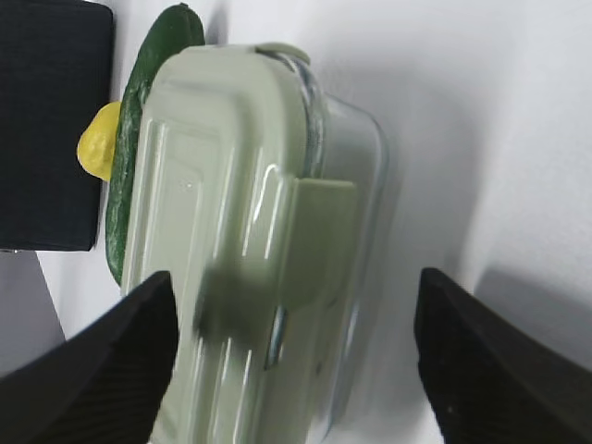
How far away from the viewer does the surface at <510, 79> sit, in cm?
12.4 cm
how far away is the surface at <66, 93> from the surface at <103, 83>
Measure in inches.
1.3 in
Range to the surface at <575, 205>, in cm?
11.0 cm
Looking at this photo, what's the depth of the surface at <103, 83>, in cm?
41.9 cm
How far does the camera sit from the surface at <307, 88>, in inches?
4.7 in
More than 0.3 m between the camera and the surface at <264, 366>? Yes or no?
no
